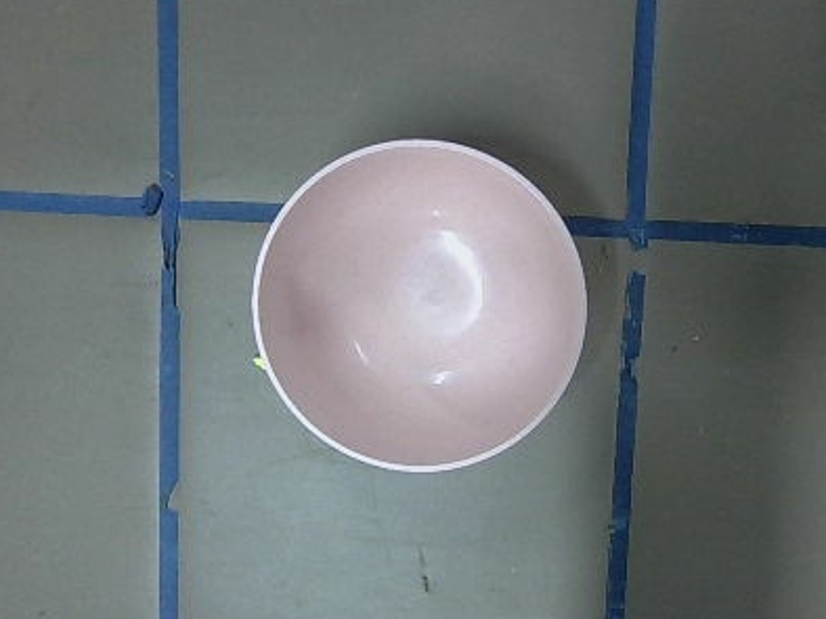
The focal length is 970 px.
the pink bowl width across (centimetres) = 14.9
